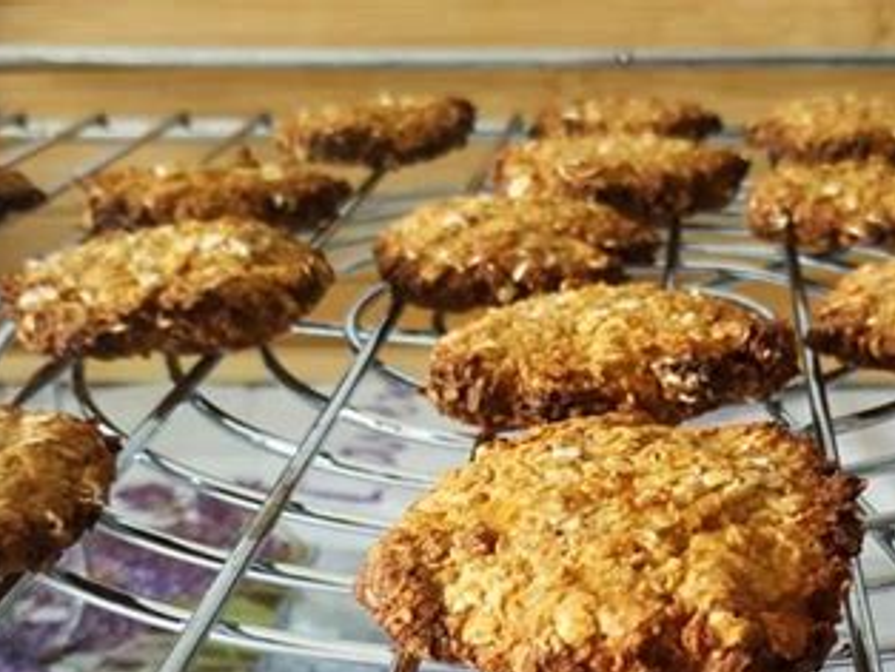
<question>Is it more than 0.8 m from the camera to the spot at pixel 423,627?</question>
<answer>No.</answer>
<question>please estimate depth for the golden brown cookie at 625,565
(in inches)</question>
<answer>13.1 in.</answer>
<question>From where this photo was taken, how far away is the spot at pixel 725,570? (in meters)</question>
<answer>0.330 m.</answer>
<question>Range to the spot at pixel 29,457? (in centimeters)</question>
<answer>37.5 cm.</answer>
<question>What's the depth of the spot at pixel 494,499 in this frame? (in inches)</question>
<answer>14.0 in.</answer>
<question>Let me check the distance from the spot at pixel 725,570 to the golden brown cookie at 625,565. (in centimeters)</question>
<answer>1.3 cm.</answer>
